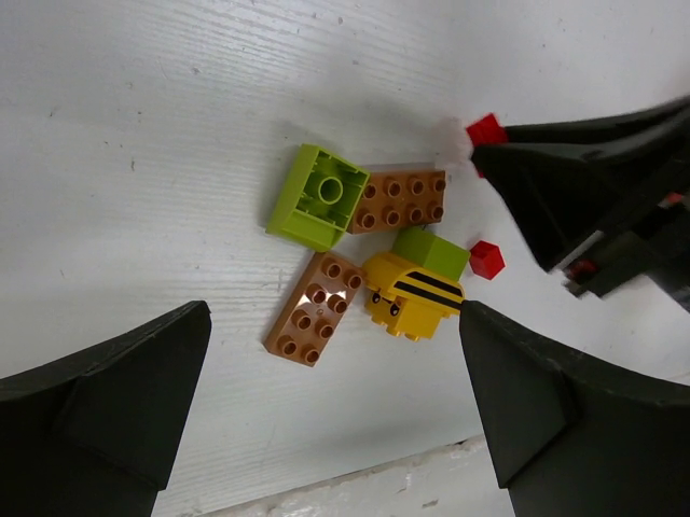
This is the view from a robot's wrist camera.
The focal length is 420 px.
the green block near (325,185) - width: 36 mm
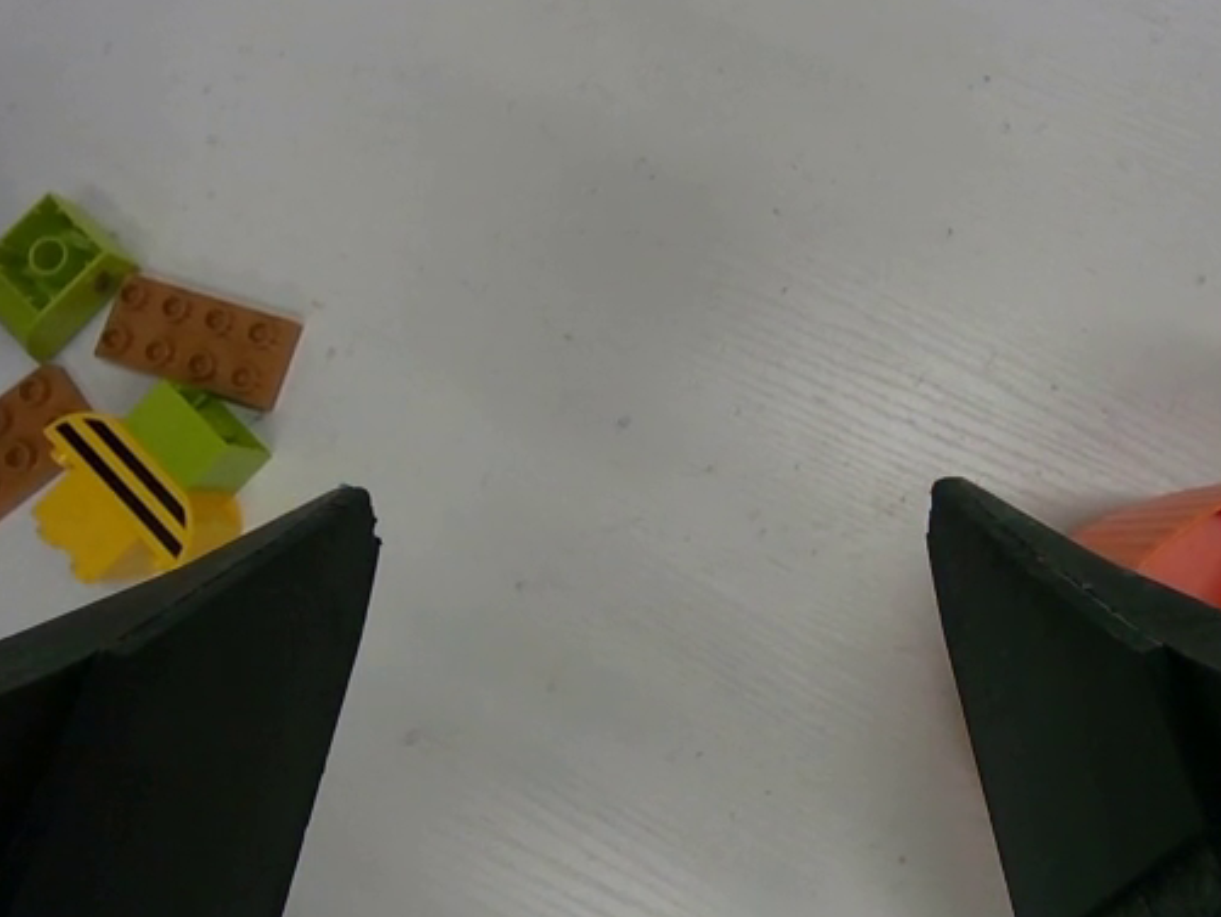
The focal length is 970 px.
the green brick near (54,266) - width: 45 mm
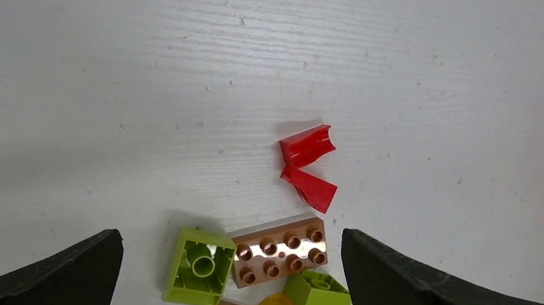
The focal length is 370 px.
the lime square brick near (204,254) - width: 34 mm
